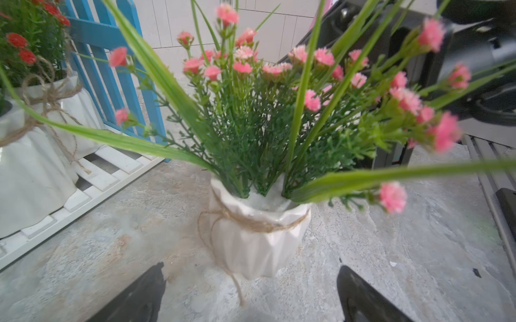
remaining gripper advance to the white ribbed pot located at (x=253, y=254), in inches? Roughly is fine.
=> 1 in in the pointing direction.
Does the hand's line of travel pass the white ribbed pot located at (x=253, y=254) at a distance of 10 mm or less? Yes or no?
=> no
